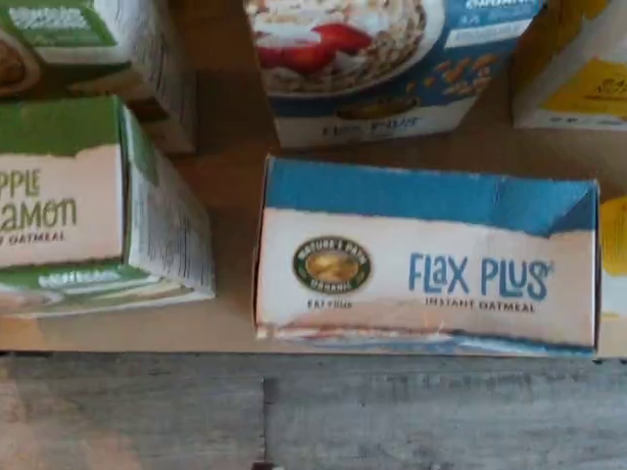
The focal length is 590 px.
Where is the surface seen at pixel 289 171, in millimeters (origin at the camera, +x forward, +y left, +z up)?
(219, 12, 27)

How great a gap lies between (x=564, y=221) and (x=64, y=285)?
0.190 meters

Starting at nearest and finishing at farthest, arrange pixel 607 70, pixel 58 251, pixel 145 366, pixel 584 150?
pixel 58 251, pixel 607 70, pixel 584 150, pixel 145 366

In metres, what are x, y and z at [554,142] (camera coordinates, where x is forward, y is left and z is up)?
(0.433, -0.169, 0.075)

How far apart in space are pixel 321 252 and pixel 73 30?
13.8 cm

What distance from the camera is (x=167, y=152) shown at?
16.06 inches

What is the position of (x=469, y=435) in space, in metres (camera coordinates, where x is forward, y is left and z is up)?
(0.483, -0.120, -0.154)

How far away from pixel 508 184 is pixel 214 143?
259 mm

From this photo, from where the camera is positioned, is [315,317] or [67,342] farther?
[67,342]

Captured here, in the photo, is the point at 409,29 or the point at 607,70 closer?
the point at 409,29

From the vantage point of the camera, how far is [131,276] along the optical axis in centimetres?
23.0

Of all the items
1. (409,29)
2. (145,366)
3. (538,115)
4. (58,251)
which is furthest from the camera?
(145,366)

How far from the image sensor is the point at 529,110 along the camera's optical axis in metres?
0.403

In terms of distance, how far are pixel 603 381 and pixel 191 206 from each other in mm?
368

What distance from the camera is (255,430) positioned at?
481 millimetres

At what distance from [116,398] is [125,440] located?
0.113 ft

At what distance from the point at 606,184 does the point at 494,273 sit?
0.849 feet

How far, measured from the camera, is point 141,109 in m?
0.327

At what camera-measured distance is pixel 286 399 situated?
0.484m

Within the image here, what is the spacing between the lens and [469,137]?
1.426 ft

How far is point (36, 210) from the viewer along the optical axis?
0.214m

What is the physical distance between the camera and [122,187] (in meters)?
0.216

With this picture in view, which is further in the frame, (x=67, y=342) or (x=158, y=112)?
(x=67, y=342)
